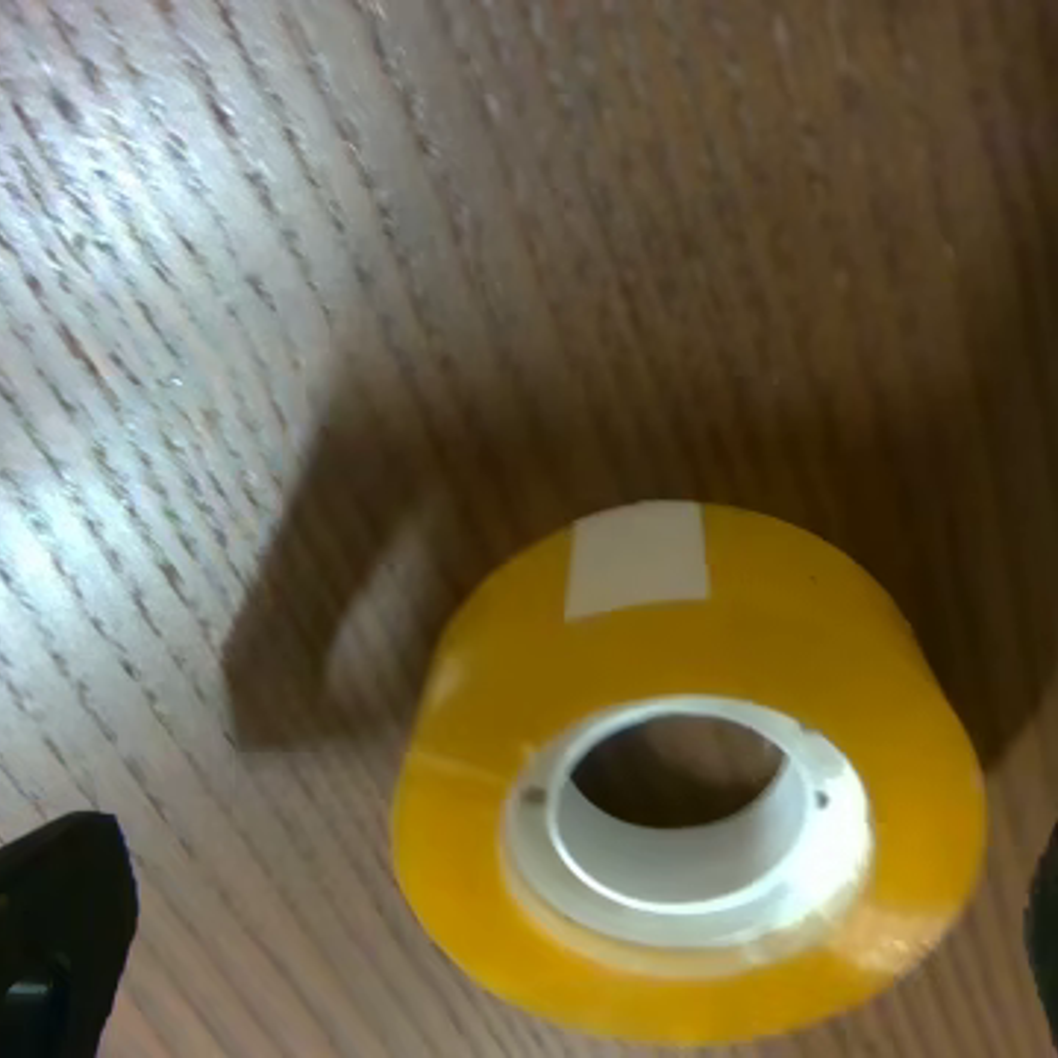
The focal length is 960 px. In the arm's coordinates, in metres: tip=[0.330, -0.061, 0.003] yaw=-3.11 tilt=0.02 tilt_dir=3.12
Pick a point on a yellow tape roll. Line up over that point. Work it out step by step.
Yellow tape roll: at (703, 936)
Where the gripper would land: (562, 867)
Offset right in the image ≈ 0.014 m
Offset up in the image ≈ -0.007 m
Image right, in the arm's axes = (cos(yaw), sin(yaw)) = (cos(-3.11), sin(-3.11)) = (-1.000, -0.032)
Image up, in the arm's axes = (-sin(yaw), cos(yaw)) = (0.032, -1.000)
Move = offset right × image right + offset up × image up = 0.014 × (-1.000, -0.032) + (-0.007) × (0.032, -1.000) = (-0.014, 0.007) m
Target = tip + move = (0.330, -0.061) + (-0.014, 0.007) = (0.316, -0.054) m
Length of the move = √((-0.014)² + 0.007²) = 0.016 m
Lined up to begin with (within 0.02 m)? 0.016 < 0.02, so yes
